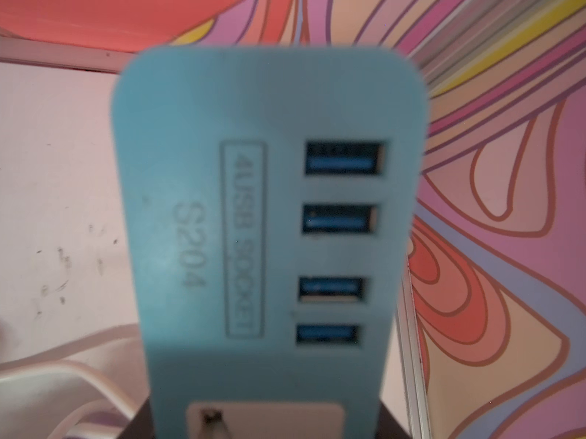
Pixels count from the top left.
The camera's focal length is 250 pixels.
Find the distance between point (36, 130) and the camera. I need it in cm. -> Around 17.5 cm.
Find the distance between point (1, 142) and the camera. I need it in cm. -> Around 16.4 cm.
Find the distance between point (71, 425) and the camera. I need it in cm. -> Around 13.4 cm.
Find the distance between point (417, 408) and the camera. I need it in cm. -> Around 29.6 cm.
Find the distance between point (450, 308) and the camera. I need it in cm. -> Around 27.9 cm.
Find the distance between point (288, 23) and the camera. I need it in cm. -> Around 23.5 cm.
